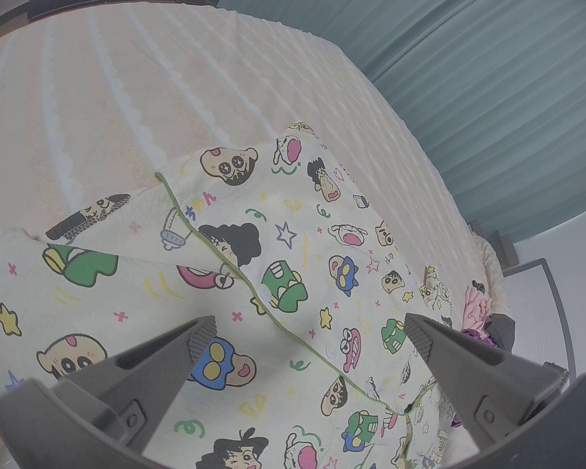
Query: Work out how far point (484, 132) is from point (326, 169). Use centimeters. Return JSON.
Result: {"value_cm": 142.3}
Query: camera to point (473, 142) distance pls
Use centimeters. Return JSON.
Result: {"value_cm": 92.3}
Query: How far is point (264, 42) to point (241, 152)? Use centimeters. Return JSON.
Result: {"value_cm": 43.2}
